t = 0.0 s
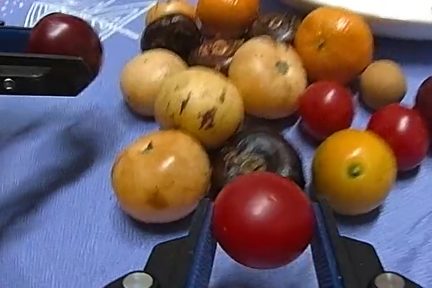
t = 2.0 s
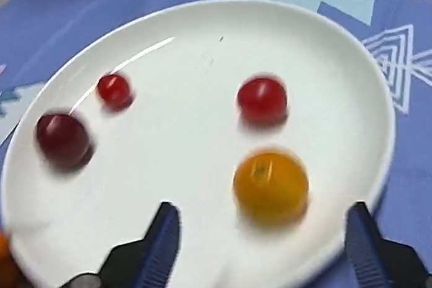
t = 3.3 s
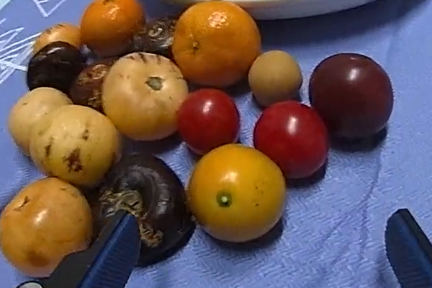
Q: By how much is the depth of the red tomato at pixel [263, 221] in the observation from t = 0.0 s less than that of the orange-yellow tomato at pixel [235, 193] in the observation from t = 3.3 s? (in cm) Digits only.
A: 2.5
